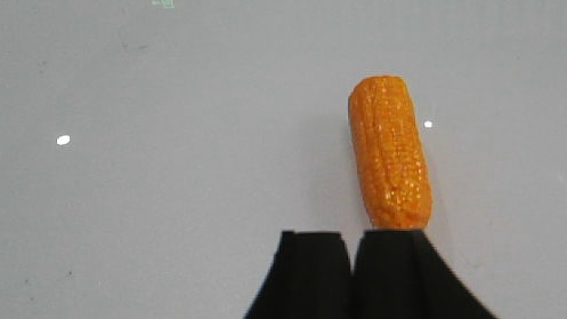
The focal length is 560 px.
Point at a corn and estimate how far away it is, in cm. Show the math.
Location: (387, 144)
Opposite edges: (356, 160), (421, 148)
Apparent size = √((421 − 356)² + (160 − 148)²) = 66 px
Physical size ≈ 3.9 cm
Distance from the camera = focal length × physical size ÷ apparent size = 560 × 3.9 ÷ 66 = 33.1 cm
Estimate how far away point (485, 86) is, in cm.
44.4
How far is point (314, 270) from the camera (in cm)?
10.0
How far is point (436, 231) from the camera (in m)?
0.324
